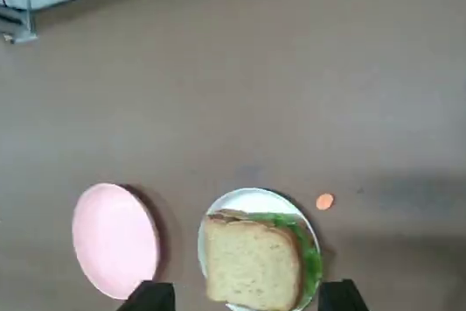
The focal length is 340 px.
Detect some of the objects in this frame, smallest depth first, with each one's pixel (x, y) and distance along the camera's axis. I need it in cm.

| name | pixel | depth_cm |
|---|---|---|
| orange carrot slice | [325, 201] | 42.6 |
| pink plate | [116, 241] | 59.2 |

